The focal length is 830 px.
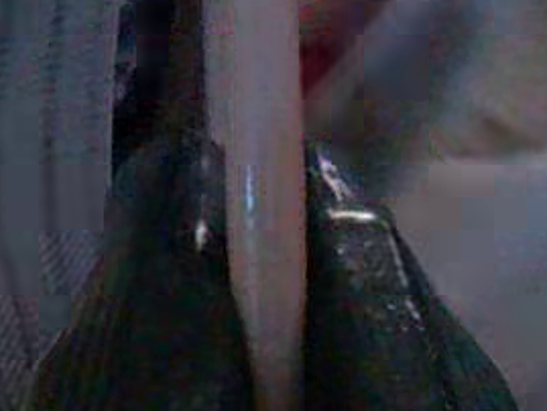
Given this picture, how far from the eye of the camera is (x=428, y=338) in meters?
0.064

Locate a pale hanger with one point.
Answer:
(251,31)

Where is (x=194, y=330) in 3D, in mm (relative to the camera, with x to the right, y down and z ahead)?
(-6, 9, 61)

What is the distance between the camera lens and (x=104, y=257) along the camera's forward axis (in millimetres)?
68

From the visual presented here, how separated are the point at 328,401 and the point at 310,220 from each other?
16mm

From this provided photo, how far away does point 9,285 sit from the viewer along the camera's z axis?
10.0 cm

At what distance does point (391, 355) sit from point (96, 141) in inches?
2.38

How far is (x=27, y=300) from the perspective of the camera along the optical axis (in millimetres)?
100

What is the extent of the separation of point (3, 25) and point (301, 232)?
6.3 centimetres

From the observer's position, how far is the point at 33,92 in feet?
0.356

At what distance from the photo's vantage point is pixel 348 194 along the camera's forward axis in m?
0.074

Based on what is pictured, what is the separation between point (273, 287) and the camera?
6.8 cm

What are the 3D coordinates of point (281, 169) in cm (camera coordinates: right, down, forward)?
(0.1, -0.3, 7.1)

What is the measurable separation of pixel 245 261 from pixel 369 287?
10 mm

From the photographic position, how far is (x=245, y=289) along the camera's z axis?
0.221ft
